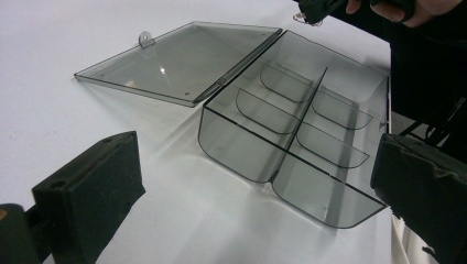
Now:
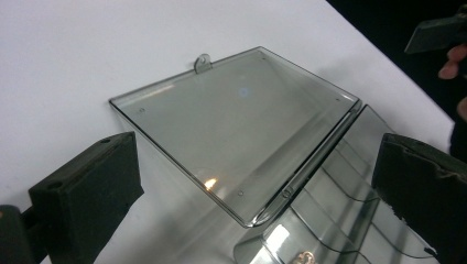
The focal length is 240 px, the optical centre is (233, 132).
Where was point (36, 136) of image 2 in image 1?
[21, 106]
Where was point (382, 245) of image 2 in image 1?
[335, 129]
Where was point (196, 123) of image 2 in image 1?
[150, 78]
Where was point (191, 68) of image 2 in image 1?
[136, 45]
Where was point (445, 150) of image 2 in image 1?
[383, 61]
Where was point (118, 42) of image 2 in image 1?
[70, 39]
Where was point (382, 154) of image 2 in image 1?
on the gripper
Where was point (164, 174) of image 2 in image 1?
[132, 112]
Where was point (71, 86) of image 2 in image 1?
[39, 72]
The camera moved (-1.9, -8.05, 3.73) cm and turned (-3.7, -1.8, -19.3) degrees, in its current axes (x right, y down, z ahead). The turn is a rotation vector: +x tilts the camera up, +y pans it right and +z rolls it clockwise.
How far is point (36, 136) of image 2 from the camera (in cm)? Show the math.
Match in image 1: (21, 106)
Lens distortion: small
With the camera's turn undone = (21, 106) rotated by (3.7, 1.8, 19.3) degrees = (53, 24)
Parallax in y = 24 - 136 = -112 px
Pixels from centre = 24 - 132 = -108 px
Depth = (focal length · move down - pixels from centre · move ahead) / parallax = (240 · (-8.05) - (-108) · 3.73) / (-112) = (-1932 - (-402.84)) / (-112) = -1529.16 / (-112) = 13.7 cm
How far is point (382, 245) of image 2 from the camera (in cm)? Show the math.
Match in image 1: (335, 129)
Lens distortion: small
With the camera's turn undone = (335, 129) rotated by (3.7, 1.8, 19.3) degrees = (341, 149)
Parallax in y = 149 - 245 = -96 px
Pixels from centre = 149 - 132 = 17 px
Depth = (focal length · move down - pixels from centre · move ahead) / parallax = (240 · (-8.05) - 17 · 3.73) / (-96) = (-1932 - 63.41) / (-96) = -1995.41 / (-96) = 20.8 cm
